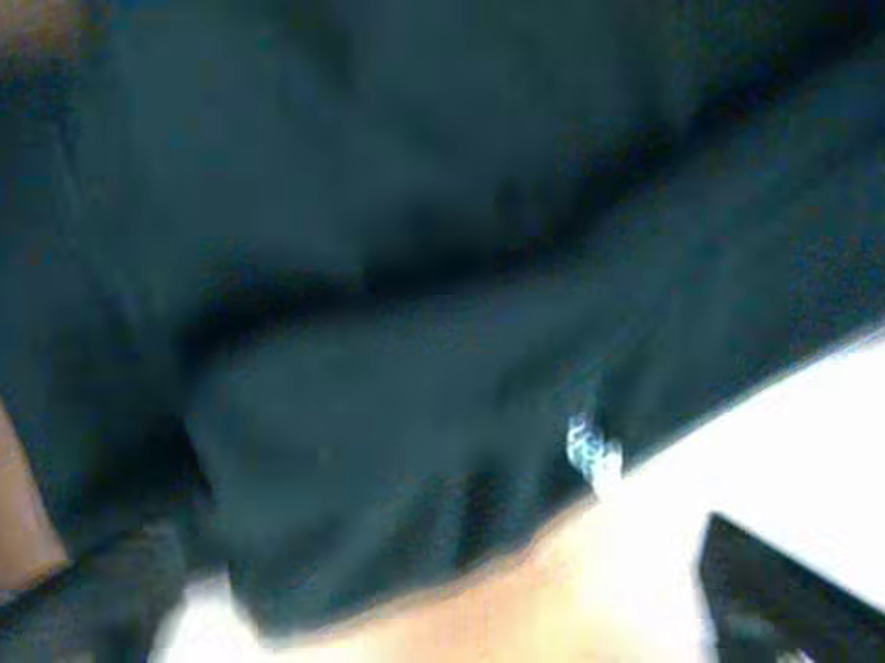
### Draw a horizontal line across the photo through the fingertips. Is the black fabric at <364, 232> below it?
No.

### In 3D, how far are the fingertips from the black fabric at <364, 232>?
Approx. 14.8 centimeters.

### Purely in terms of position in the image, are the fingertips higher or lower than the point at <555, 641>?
Higher.

